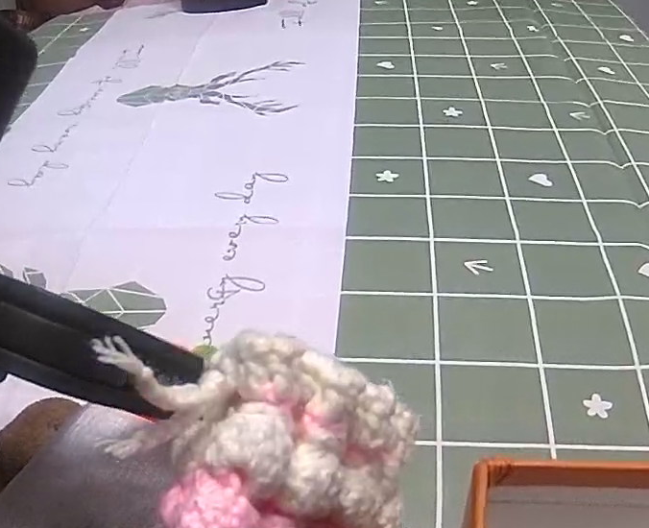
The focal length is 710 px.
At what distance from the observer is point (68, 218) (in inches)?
17.81

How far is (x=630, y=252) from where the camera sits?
388 mm

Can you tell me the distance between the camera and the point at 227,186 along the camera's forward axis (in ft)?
1.519

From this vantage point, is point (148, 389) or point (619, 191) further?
point (619, 191)

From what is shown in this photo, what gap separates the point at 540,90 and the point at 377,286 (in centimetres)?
28.5

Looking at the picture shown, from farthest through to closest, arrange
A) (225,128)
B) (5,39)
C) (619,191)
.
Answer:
(225,128), (619,191), (5,39)

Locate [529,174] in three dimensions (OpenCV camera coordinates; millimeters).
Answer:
(134, -62, 458)

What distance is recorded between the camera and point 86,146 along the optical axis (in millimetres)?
533

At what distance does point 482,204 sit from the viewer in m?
0.432

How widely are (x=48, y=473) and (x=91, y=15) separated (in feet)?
2.499

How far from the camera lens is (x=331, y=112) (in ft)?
1.769

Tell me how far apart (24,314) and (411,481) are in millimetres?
183

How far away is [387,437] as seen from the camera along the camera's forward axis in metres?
0.153

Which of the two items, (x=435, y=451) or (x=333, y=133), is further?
(x=333, y=133)

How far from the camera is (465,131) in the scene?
0.508 metres

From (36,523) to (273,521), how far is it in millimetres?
101

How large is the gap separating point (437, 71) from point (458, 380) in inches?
13.80

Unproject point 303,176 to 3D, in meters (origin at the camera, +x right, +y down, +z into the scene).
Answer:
(-0.012, -0.057, 0.468)

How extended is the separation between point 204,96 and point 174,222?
185 millimetres

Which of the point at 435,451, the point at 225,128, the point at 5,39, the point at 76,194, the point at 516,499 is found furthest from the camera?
the point at 225,128

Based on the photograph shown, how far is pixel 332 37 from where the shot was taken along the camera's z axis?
671 millimetres

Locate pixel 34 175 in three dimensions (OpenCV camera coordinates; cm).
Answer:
(-21.3, -7.2, 50.7)

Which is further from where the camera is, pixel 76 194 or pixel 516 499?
pixel 76 194
